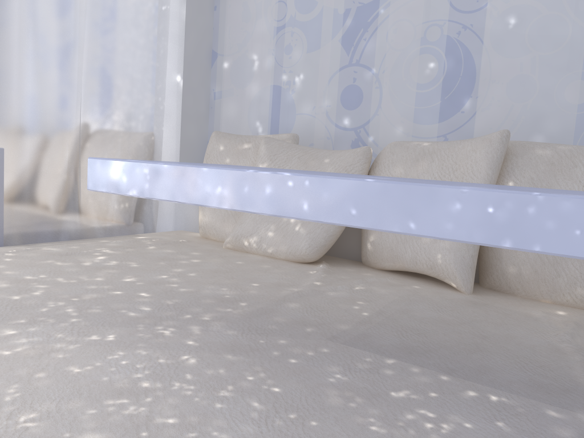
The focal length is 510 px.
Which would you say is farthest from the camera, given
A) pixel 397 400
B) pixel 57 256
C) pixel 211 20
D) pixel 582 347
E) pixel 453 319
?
pixel 211 20

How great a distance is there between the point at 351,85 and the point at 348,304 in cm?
122

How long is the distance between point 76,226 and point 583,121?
6.62 ft

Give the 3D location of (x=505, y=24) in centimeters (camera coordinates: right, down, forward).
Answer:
(79, -72, 187)

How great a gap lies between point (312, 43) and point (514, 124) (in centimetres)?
98

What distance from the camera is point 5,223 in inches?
77.1

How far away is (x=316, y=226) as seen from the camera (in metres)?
1.83

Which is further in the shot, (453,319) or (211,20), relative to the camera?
(211,20)

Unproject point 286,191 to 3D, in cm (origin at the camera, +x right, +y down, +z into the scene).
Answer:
(-1, -4, 73)

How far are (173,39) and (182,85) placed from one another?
0.25 meters

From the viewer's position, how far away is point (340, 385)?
0.84m

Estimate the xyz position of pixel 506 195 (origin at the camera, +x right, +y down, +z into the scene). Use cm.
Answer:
(24, -3, 57)

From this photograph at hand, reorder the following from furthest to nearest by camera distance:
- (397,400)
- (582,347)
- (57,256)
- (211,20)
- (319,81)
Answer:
1. (211,20)
2. (319,81)
3. (57,256)
4. (582,347)
5. (397,400)

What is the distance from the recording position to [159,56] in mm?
2473

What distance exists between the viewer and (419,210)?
63 cm

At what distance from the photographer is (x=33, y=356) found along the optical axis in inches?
33.9

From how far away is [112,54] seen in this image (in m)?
2.26

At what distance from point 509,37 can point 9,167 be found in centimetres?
196

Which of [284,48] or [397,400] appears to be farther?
[284,48]

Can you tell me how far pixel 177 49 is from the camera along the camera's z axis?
8.33ft

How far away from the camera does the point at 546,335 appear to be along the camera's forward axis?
119 cm

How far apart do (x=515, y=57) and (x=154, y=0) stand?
165cm
